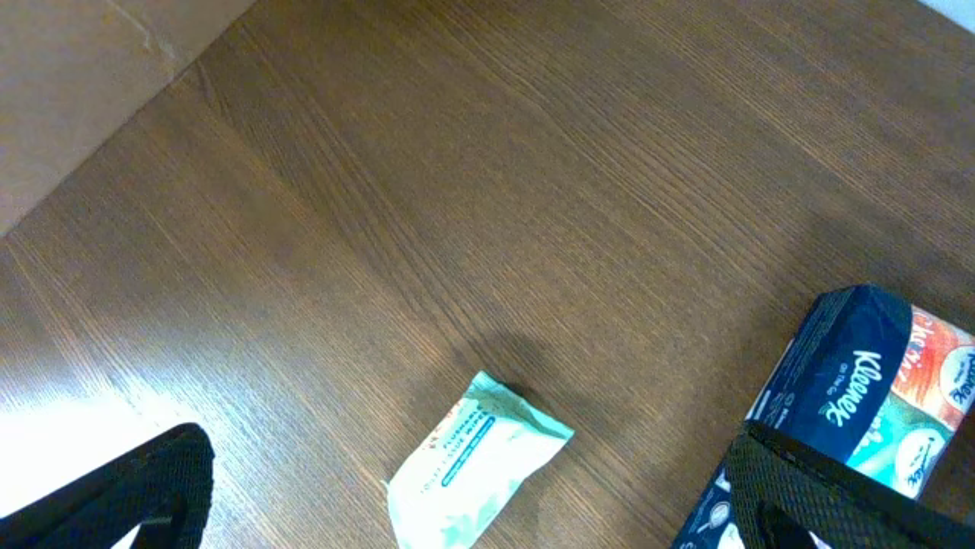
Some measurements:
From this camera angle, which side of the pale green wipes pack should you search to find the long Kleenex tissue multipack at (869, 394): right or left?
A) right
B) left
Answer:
A)
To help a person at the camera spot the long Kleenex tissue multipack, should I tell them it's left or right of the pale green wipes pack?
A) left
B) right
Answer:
B)
